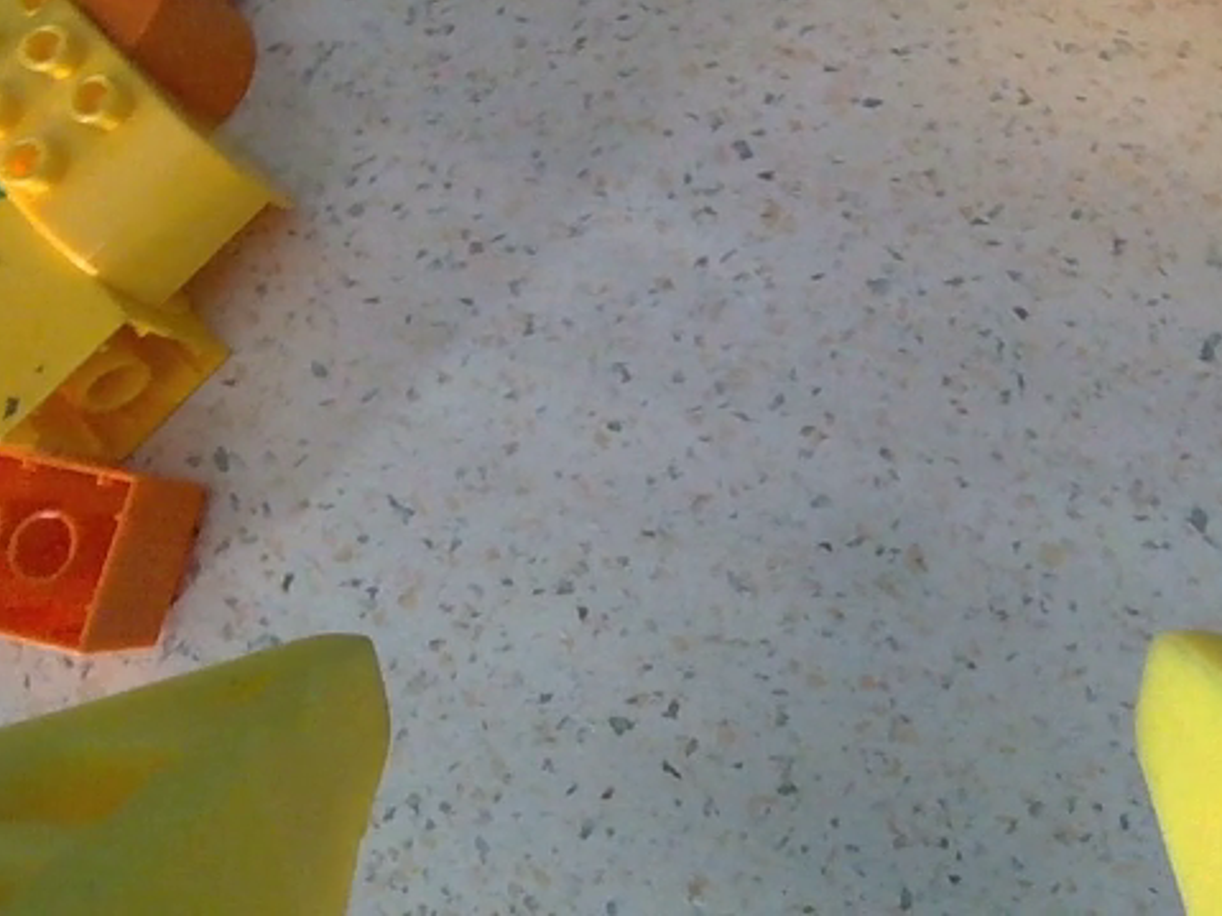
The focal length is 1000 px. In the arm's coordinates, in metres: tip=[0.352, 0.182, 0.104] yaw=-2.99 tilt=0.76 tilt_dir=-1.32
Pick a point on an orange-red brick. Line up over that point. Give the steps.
Orange-red brick: at (39, 544)
Where the gripper would land: (807, 652)
Gap right in the picture ≈ -0.139 m
Gap up in the picture ≈ 0.019 m
Picture right, in the arm's axes = (cos(yaw), sin(yaw)) = (cos(-2.99), sin(-2.99)) = (-0.989, -0.151)
Picture up, in the arm's axes = (-sin(yaw), cos(yaw)) = (0.151, -0.989)
Move = gap right × picture right + gap up × picture up = -0.139 × (-0.989, -0.151) + 0.019 × (0.151, -0.989) = (0.140, 0.002) m
New position = tip + move = (0.352, 0.182) + (0.140, 0.002) = (0.492, 0.184) m
Length of the move = √(0.140² + 0.002²) = 0.140 m
Lined up before the move (within 0.02 m)? 0.140 ≥ 0.02, so no
